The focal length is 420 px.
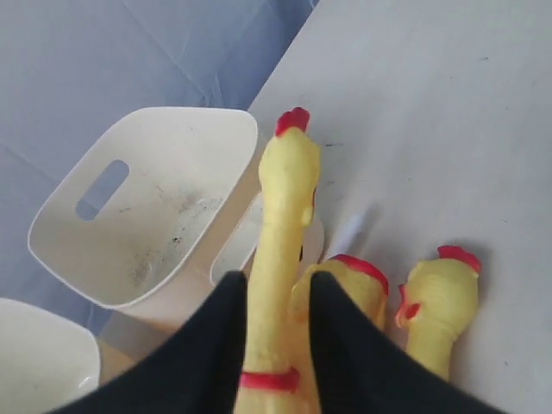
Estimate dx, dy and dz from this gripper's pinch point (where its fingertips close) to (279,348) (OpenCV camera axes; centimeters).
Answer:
(0.0, 5.1, 10.2)

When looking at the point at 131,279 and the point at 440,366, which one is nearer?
the point at 440,366

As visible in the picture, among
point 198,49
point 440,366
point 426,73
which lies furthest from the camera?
point 198,49

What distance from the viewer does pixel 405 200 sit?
0.390 m

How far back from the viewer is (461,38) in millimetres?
490

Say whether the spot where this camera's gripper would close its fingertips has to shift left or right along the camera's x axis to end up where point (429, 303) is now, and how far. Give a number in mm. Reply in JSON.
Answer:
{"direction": "right", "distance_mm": 101}

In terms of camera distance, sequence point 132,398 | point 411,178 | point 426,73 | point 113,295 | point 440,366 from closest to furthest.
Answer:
point 132,398 → point 440,366 → point 411,178 → point 113,295 → point 426,73

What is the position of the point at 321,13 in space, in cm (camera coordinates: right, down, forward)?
(7.6, -28.8, 70.5)

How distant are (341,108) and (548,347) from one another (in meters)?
0.336

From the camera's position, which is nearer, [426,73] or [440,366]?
[440,366]

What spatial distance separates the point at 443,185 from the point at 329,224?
4.34 inches

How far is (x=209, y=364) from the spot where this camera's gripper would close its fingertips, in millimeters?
50

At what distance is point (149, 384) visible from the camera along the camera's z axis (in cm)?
6.6

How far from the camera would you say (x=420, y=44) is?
0.522 m

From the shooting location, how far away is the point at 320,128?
0.518 m

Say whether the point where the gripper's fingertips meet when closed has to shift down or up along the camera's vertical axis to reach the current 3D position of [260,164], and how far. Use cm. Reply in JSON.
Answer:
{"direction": "up", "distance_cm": 4.6}

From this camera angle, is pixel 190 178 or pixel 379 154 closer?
pixel 379 154

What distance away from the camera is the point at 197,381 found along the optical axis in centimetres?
6.6

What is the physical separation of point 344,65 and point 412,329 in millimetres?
395

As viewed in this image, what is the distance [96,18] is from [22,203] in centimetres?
26.2

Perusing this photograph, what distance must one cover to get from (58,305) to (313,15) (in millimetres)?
594

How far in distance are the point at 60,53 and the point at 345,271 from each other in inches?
18.56

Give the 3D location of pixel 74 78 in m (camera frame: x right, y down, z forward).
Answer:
(-0.265, -0.144, 0.568)

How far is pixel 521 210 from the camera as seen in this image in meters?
0.332

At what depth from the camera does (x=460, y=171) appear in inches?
15.00

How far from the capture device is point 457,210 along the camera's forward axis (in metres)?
0.359

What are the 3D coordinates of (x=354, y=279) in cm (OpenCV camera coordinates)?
(5.5, 6.3, 29.4)
